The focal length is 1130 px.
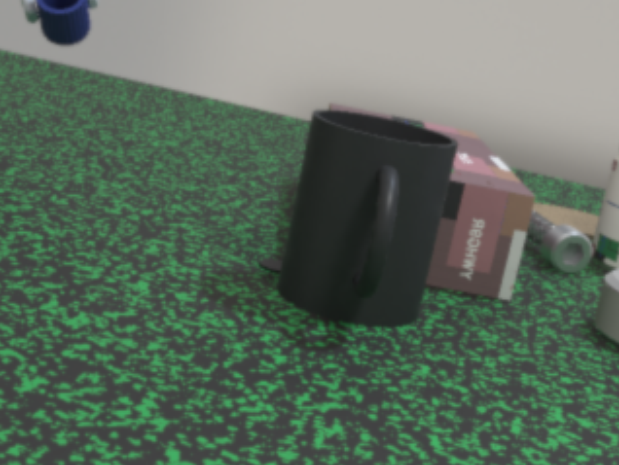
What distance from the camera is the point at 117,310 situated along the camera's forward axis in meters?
0.531

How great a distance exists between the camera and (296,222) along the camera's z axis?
592 millimetres

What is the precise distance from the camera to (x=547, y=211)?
97.8 cm

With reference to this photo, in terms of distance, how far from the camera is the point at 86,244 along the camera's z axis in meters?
0.623

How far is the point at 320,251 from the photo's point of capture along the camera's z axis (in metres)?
0.578

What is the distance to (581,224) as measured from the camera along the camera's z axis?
0.948 metres

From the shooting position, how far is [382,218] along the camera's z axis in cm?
53.0

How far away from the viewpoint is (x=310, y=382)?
0.491m

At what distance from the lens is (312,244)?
58.0cm
